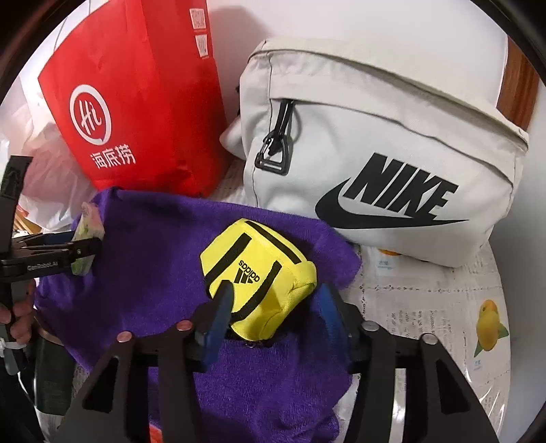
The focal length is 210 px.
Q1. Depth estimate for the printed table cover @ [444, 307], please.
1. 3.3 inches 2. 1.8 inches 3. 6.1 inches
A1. 3. 6.1 inches

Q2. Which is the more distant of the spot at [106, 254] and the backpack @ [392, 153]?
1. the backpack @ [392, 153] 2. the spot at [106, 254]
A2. 2. the spot at [106, 254]

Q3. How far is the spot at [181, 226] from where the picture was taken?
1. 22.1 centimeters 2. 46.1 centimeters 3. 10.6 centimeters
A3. 1. 22.1 centimeters

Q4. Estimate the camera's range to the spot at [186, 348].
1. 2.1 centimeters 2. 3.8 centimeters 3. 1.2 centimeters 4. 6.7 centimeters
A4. 4. 6.7 centimeters

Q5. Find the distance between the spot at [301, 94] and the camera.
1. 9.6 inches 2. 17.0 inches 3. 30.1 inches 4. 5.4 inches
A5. 4. 5.4 inches

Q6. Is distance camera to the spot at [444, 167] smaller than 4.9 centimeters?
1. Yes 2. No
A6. 2. No

